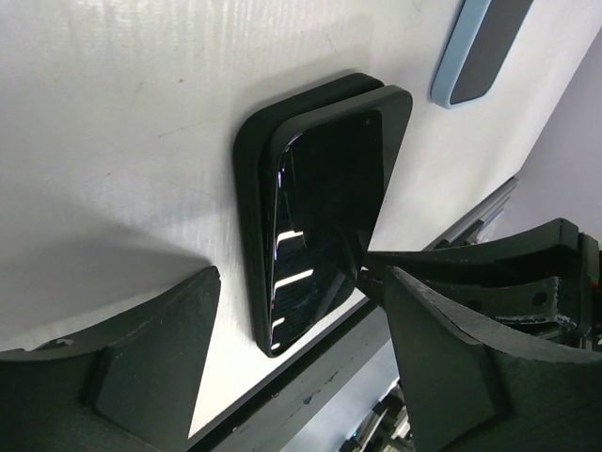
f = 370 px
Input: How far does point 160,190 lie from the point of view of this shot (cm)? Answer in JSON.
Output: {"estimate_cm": 10.9}
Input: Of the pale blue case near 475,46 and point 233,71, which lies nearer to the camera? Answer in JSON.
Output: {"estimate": "point 233,71"}
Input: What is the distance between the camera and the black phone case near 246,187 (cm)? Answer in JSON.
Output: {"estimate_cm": 12.7}
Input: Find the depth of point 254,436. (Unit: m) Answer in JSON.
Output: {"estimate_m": 0.290}
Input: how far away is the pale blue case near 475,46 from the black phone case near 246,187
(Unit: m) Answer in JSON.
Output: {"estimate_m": 0.158}
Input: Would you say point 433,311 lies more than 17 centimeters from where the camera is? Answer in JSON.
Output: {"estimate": false}
